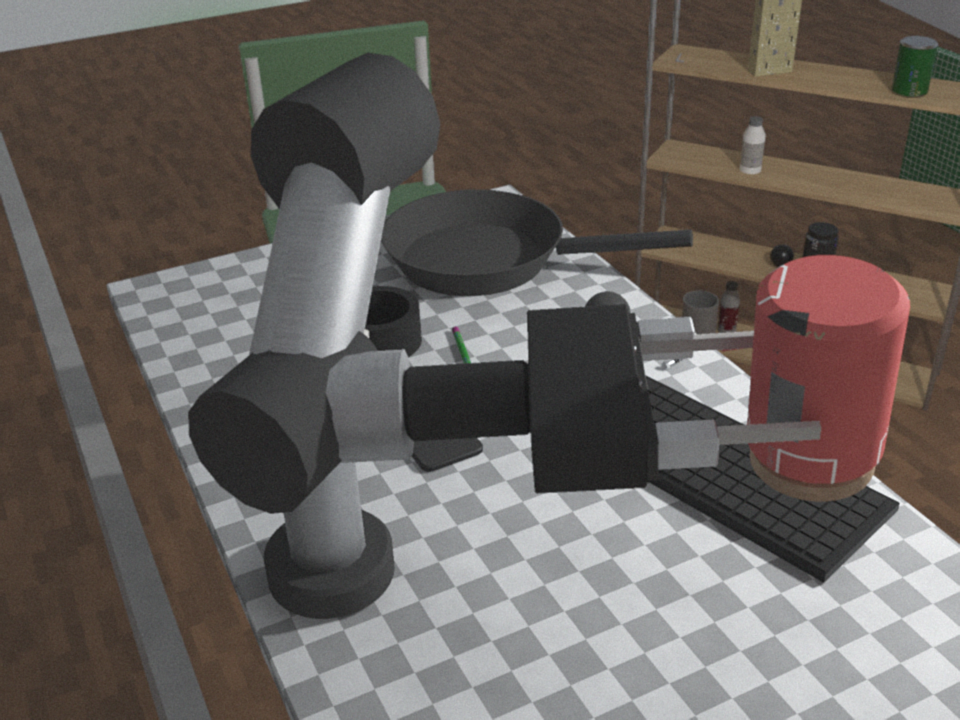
Measured in 3D, the distance from the jar at column 825, row 372 to the pan at column 492, row 241 is 0.93 m.
Measured in 3D, the distance from the point at column 575, row 252 to the point at column 472, row 177 is 2.43 m.
Measured in 3D, the distance from the point at column 728, row 506 to the point at column 875, row 491 is 0.14 m.
Measured in 3D, the distance from the point at column 166, row 543 to the point at column 730, row 245 is 1.54 m.
Depth-wise, of the point at column 472, row 177 and the jar at column 825, row 372, the nearer is the jar at column 825, row 372.
From where the picture was taken, the pan at column 492, row 241 is about 1.50 m away.
Looking through the camera, the point at column 728, row 506 is about 1.02 m away.
